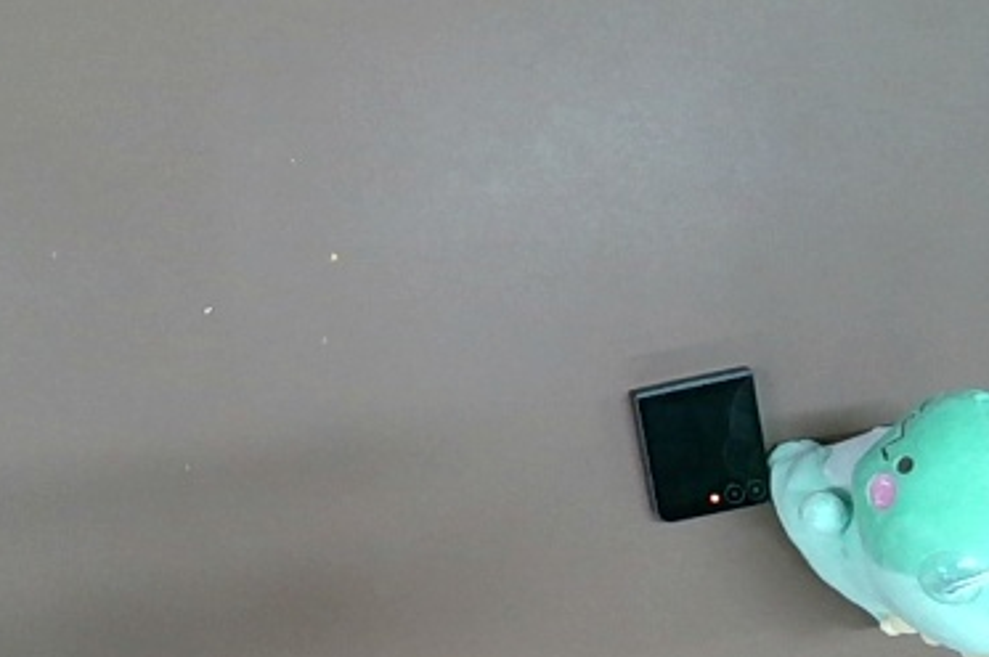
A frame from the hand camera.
Which object lies further away from the lens, the plush or the phone?
[A] the phone [B] the plush
[A]
The phone — how wide is it in reality?
[A] 0.04 metres [B] 0.01 metres [C] 0.02 metres [D] 0.07 metres
[D]
